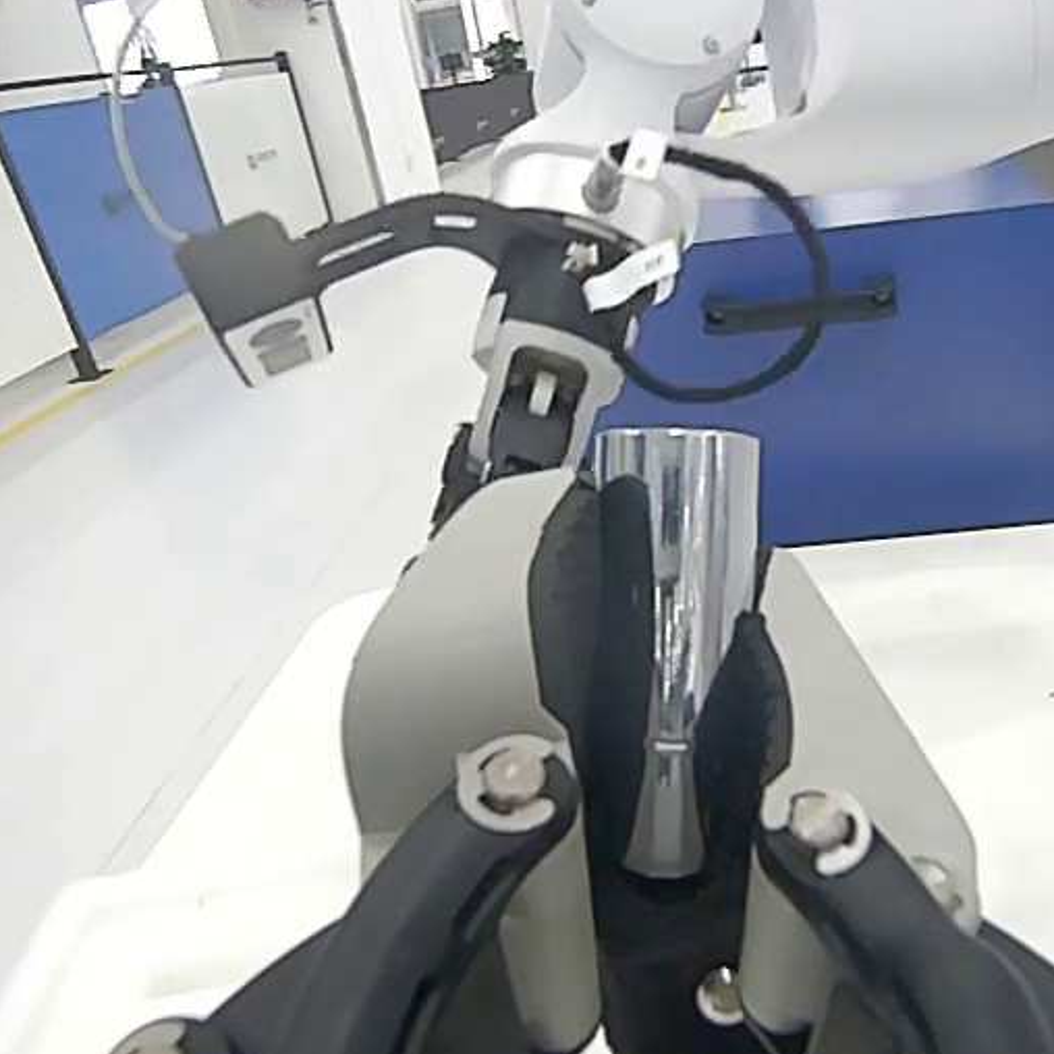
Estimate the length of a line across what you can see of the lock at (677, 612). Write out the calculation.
True size ≈ 4.9 cm
Edge pixels: (677, 428), (677, 876)
Size in pixels = 876 - 428 = 448 px
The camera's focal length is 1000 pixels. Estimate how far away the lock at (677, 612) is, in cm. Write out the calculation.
Distance = focal length * true size / size in pixels = 1000 * 4.9 / 448 = 10.9 cm
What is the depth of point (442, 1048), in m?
0.077
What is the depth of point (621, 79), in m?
0.343
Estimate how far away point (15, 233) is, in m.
3.806
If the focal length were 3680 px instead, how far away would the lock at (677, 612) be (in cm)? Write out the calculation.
Distance = focal length * true size / size in pixels = 3680 * 4.9 / 448 = 40.2 cm
